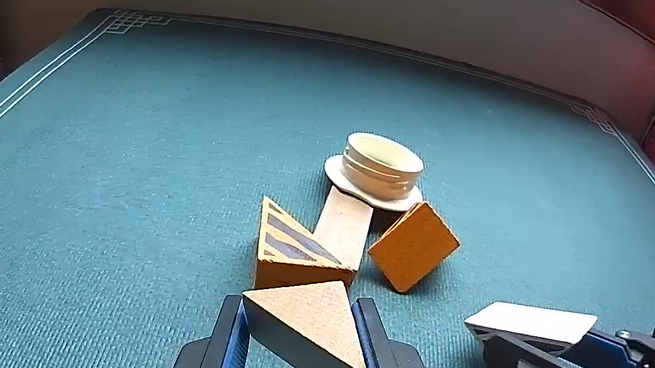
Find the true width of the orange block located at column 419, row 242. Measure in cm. 4 centimetres
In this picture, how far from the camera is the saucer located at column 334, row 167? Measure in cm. 25 centimetres
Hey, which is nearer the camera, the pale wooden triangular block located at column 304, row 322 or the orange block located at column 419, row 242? the pale wooden triangular block
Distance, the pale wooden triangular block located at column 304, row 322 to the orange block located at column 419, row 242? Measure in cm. 12 centimetres
